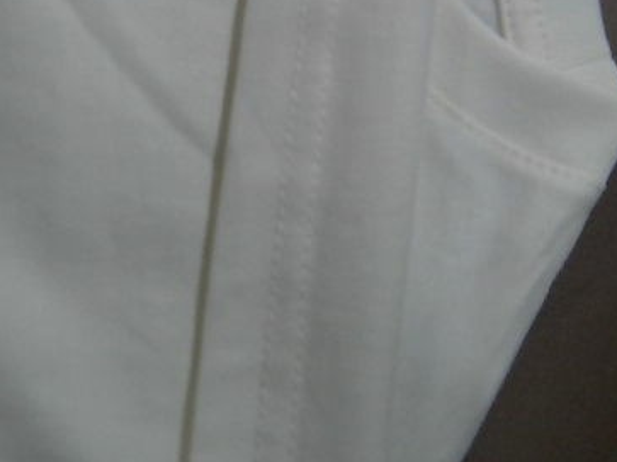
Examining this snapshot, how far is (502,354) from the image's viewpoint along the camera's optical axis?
0.182 m

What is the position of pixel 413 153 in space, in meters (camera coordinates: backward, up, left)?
(-0.176, 0.017, -0.023)

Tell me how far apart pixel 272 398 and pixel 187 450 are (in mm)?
20

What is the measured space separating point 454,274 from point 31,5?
10.7cm

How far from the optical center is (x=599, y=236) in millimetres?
191

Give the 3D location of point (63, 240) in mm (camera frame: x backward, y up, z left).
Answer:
(-154, -2, 49)

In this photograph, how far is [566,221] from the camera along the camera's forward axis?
18.7cm

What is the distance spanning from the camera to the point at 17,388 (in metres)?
0.149

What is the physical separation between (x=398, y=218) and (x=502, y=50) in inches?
1.85

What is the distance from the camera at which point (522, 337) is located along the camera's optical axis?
0.602ft

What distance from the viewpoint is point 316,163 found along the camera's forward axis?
17.0 centimetres

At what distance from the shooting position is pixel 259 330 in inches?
6.51

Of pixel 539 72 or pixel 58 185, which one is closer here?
pixel 58 185

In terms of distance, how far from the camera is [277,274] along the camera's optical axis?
0.167 m

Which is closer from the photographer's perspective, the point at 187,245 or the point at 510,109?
the point at 187,245

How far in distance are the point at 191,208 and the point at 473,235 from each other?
6.4 centimetres

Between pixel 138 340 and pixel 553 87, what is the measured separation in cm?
11.1

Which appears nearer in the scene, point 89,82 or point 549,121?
point 89,82

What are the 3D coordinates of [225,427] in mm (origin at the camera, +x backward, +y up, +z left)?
(-163, -40, 17)

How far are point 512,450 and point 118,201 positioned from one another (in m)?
0.102

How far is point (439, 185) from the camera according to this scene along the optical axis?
0.179 metres
